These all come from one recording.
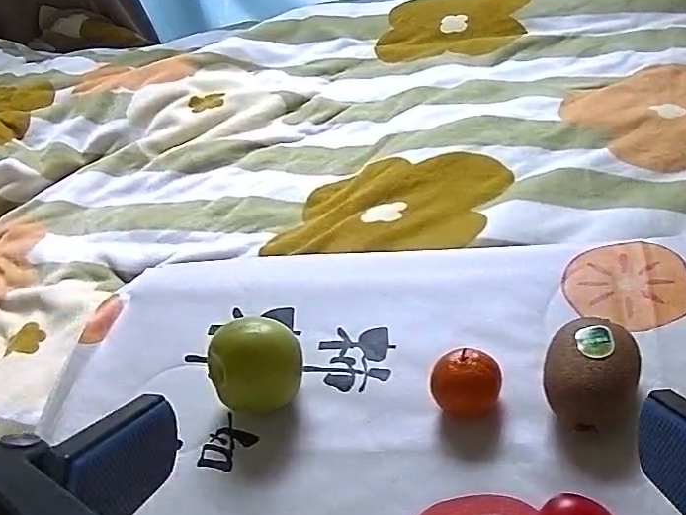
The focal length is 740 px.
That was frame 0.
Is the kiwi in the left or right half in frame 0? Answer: right
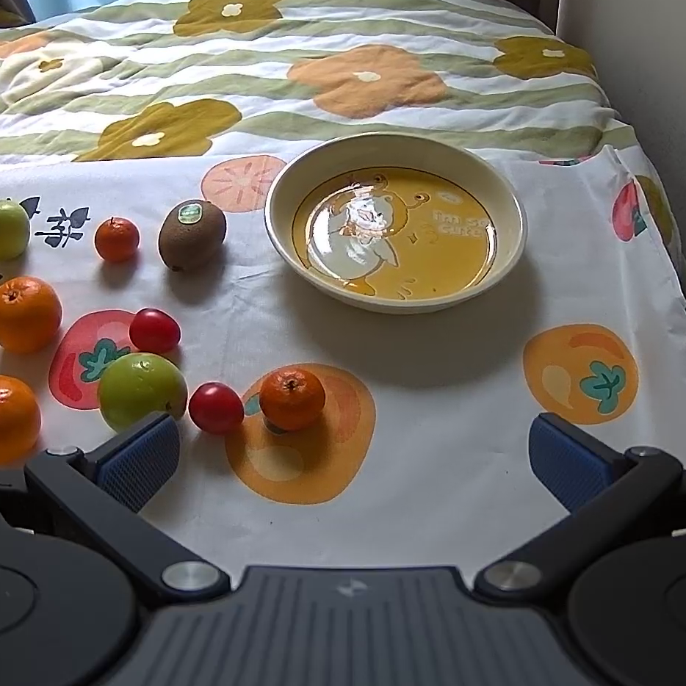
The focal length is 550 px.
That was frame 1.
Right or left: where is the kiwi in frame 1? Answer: left
